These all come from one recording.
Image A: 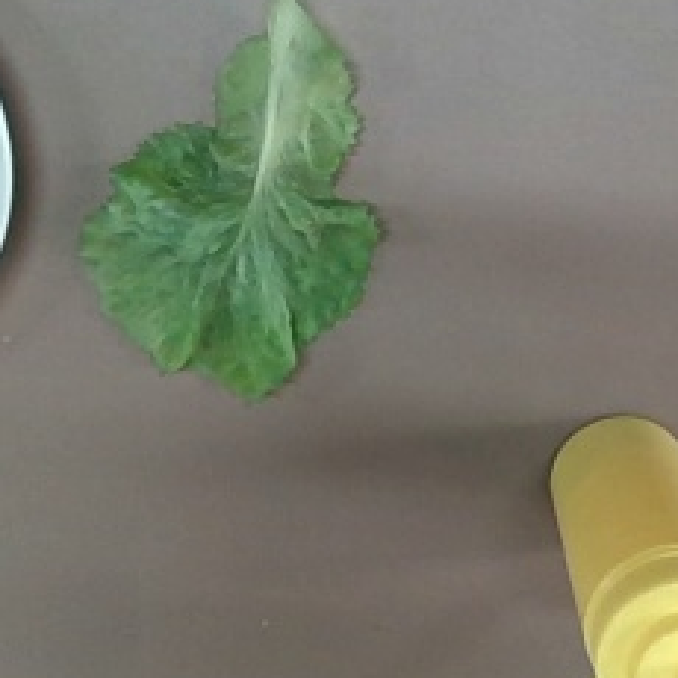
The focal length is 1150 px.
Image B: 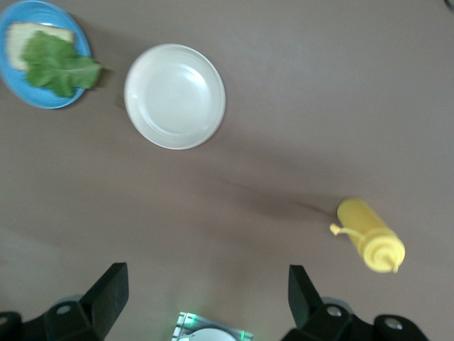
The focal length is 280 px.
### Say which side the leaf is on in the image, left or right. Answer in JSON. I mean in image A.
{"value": "left"}

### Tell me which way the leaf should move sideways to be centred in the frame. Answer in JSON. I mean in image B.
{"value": "right"}

